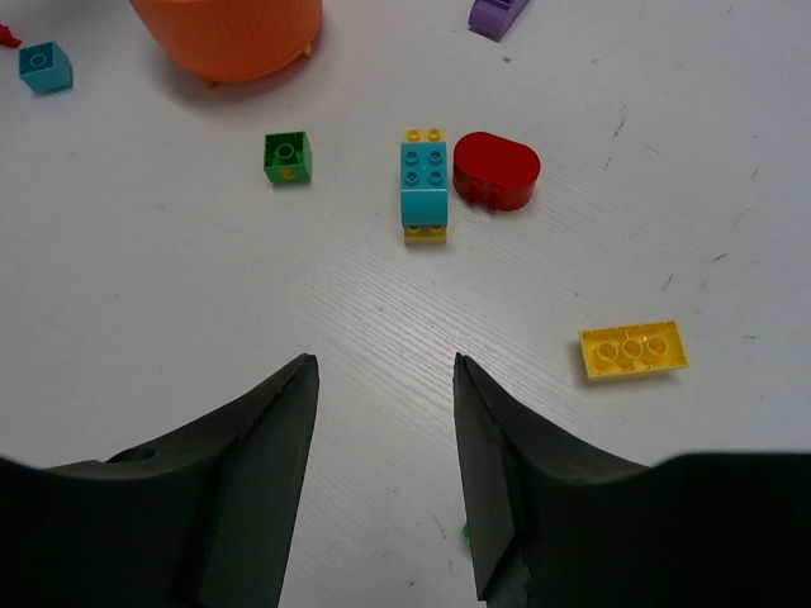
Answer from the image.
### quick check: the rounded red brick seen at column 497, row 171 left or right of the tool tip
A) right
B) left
A) right

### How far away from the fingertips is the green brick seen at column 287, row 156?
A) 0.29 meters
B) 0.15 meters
A) 0.29 meters

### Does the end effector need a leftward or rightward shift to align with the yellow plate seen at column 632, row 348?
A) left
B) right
B) right

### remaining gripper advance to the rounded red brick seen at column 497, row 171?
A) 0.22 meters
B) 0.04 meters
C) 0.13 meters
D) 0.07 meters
A) 0.22 meters

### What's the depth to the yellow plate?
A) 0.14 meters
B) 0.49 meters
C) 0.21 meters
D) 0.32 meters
D) 0.32 meters

